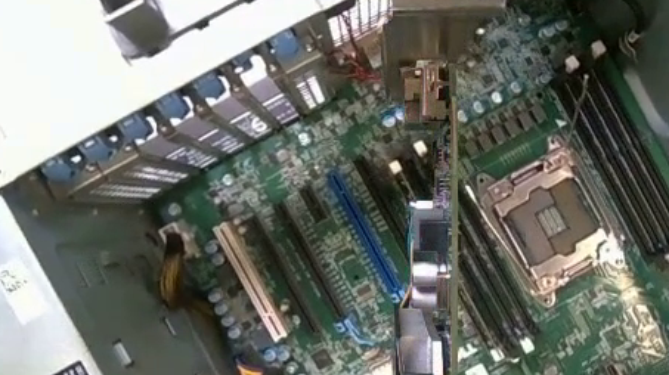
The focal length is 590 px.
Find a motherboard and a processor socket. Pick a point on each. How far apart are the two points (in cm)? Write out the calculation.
Motherboard: at (598, 301), depth ≈ 39.8 cm
Processor socket: at (539, 210), depth ≈ 39.5 cm
Gap in the image plane ≈ 7.5 cm
Depth gap = 39.8 - 39.5 = 0.3 cm
Distance = √(gap in the image plane² + depth gap²) = √(7.5² + 0.3²) = 7.5 cm
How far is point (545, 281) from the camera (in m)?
0.39
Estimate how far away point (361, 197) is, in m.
0.39
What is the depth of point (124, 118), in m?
0.27
